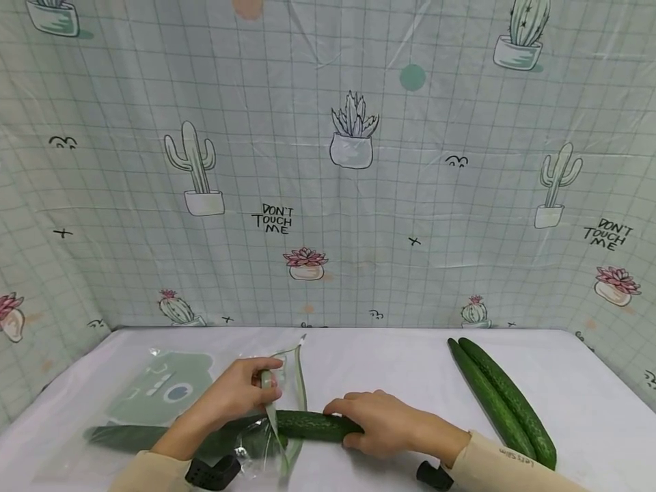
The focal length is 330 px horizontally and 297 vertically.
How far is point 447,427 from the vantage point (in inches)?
15.72

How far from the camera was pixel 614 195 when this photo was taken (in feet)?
1.77

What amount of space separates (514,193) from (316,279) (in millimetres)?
400

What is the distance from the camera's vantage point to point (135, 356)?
25.16 inches

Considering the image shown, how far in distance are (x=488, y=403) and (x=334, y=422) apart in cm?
25.2

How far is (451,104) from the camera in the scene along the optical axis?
0.49 metres

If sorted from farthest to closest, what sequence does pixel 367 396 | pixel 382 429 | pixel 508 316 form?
pixel 508 316, pixel 367 396, pixel 382 429

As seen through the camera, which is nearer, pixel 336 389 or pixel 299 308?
pixel 336 389

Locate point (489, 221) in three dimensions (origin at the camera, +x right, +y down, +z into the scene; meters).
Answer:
(0.294, -0.049, 0.584)

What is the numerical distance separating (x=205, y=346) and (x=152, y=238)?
0.25 metres

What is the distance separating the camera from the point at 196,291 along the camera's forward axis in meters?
0.67

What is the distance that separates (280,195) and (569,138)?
19.23 inches

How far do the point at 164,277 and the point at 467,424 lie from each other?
59.2 centimetres

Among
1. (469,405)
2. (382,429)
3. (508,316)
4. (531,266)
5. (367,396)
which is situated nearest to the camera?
(382,429)

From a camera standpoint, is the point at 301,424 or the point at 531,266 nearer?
the point at 301,424

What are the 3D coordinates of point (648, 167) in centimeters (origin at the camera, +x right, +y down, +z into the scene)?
(51.8, -14.2, 49.6)

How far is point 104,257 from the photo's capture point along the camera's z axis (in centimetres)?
63.0

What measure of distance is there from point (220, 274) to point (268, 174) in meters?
0.24

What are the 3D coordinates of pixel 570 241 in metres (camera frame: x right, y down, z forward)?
(0.465, -0.010, 0.602)

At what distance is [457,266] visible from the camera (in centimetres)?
63.5

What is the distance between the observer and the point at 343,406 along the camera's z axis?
459 mm

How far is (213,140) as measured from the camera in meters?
0.52

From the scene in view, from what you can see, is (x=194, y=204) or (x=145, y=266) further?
(x=145, y=266)
